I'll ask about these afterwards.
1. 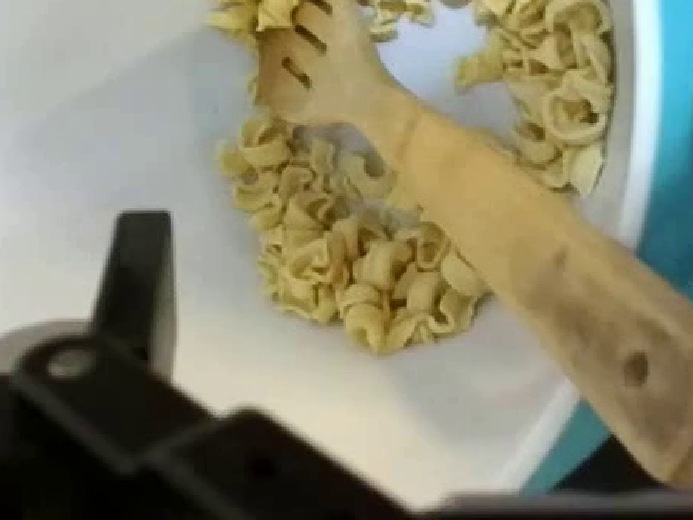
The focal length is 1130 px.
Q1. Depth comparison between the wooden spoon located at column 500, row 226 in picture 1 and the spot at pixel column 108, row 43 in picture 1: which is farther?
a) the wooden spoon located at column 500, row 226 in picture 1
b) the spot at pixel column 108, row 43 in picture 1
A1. b

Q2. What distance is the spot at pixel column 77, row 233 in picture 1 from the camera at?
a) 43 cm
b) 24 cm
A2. a

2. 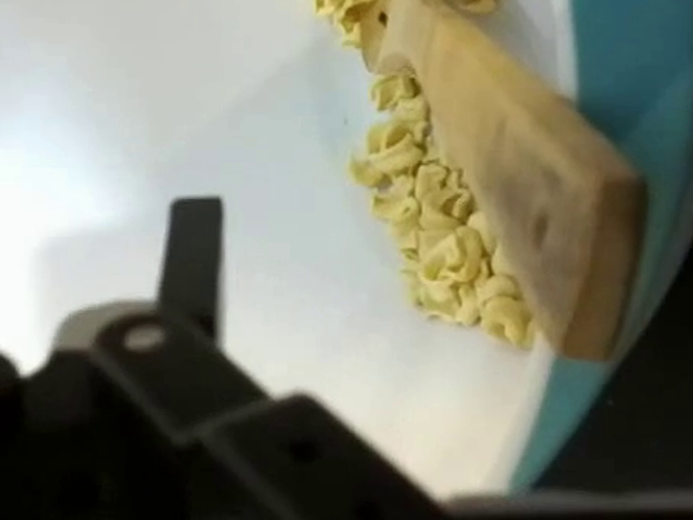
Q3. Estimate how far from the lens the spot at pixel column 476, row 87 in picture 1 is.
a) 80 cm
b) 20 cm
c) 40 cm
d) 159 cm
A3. c

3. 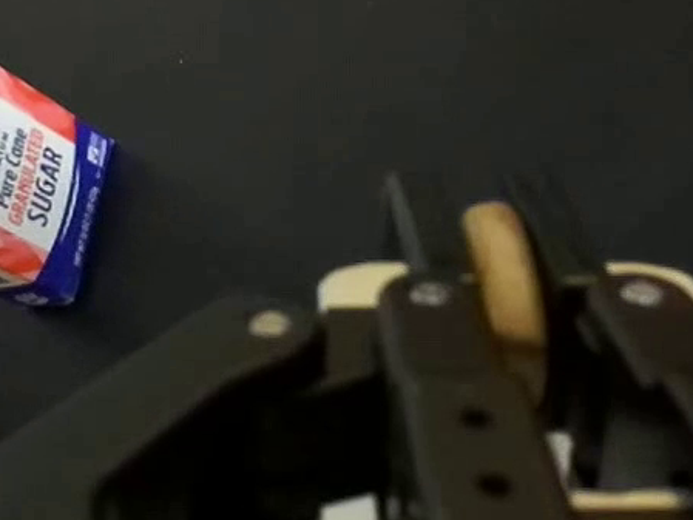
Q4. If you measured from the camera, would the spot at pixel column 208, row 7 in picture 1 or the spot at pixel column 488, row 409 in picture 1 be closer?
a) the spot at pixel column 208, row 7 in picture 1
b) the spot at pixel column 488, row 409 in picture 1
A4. b

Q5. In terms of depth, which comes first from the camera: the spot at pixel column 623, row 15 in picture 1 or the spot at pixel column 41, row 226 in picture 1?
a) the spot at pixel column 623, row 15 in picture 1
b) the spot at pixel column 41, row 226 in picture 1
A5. a

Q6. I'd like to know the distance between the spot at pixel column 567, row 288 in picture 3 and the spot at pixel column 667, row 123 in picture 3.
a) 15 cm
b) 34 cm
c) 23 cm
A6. b

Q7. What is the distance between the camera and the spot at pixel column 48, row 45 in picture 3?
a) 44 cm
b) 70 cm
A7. b

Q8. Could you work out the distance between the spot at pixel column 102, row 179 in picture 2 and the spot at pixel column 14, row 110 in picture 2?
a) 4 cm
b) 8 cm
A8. a

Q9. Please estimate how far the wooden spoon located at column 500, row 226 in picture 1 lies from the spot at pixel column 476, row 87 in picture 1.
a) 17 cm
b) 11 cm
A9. a

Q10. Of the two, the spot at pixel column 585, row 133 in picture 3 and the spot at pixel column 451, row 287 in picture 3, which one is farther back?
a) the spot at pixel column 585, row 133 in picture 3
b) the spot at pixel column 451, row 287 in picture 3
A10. a

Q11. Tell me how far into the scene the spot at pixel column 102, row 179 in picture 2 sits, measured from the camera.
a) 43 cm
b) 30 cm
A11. a

